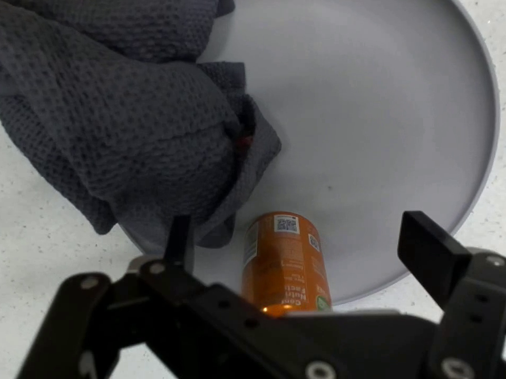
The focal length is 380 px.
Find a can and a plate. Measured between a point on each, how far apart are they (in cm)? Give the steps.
Can: at (285, 258), depth: about 24.3 cm
Plate: at (385, 116), depth: about 25.3 cm
Difference across the image: about 11.3 cm
Depth difference = 25.3 - 24.3 = 1.0 cm
Straight-line distance = sqrt(difference across the image^2 + depth difference^2) = sqrt(11.3^2 + 1.0^2) = 11.3 cm
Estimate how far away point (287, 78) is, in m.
0.249
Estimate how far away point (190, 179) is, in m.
0.210
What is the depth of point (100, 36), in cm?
21.0
